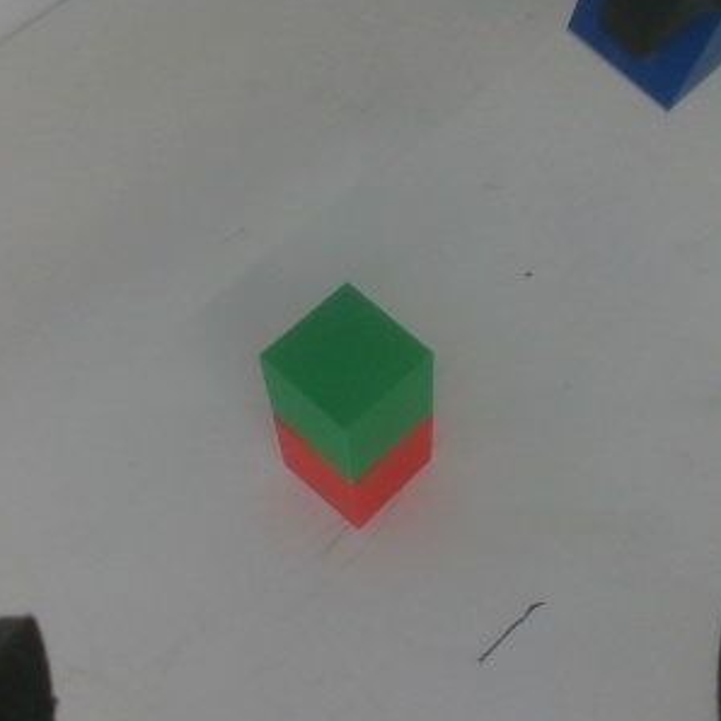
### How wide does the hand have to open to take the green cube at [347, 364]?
2.4 in

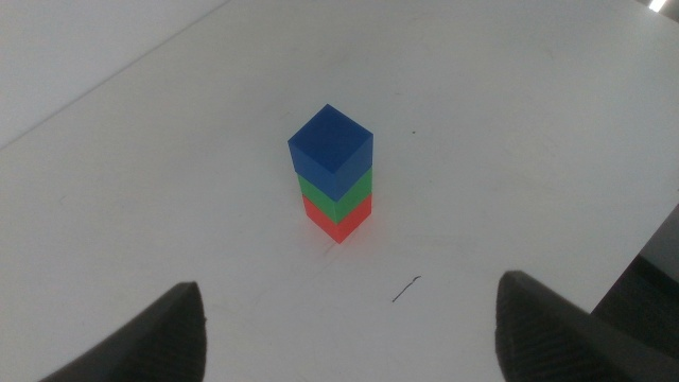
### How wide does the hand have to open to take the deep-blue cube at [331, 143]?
2.6 in

